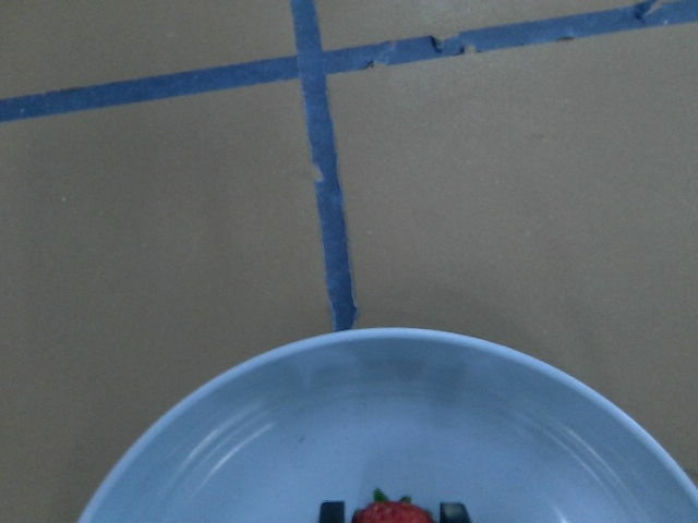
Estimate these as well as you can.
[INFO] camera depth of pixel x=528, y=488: 16.2 centimeters
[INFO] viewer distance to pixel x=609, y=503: 15.6 centimeters
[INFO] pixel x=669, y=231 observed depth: 17.8 centimeters
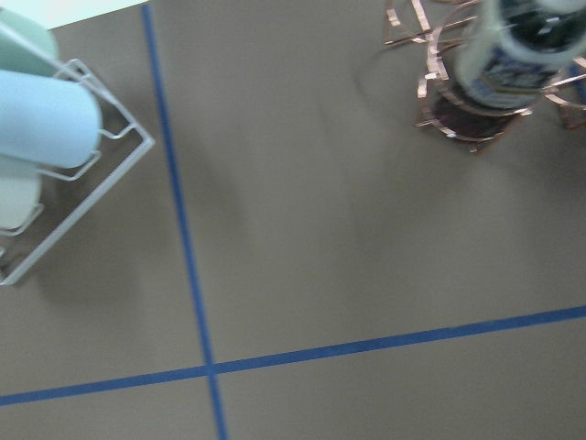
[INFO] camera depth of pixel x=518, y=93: 30.3 centimeters
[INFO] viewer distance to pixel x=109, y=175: 45.8 centimeters
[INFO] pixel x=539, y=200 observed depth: 39.2 centimeters
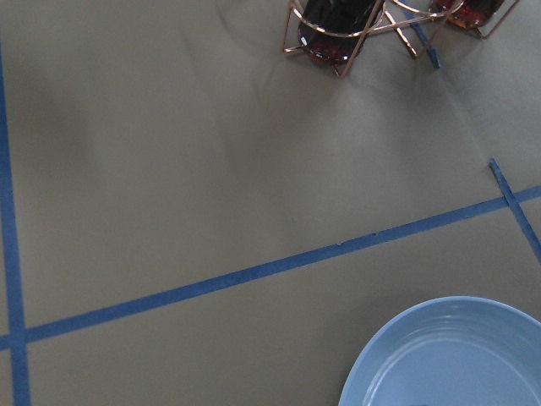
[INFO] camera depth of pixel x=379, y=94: 36.9 centimeters
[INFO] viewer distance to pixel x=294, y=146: 33.8 centimeters
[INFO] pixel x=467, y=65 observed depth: 39.5 centimeters
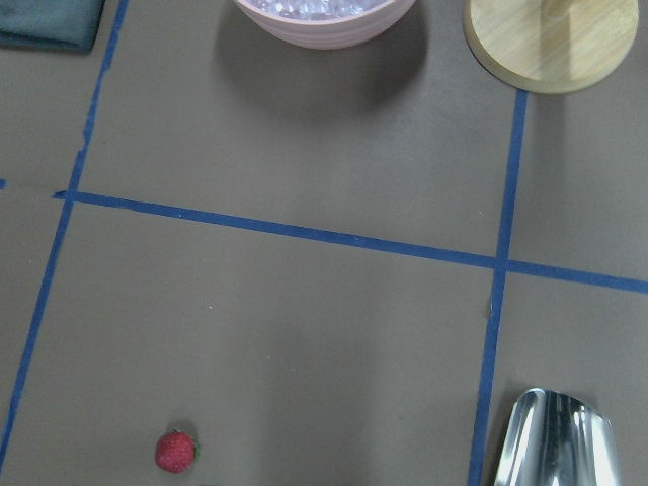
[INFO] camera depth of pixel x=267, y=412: 39.5 centimeters
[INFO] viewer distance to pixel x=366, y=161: 42.4 centimeters
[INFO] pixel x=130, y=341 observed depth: 41.8 centimeters
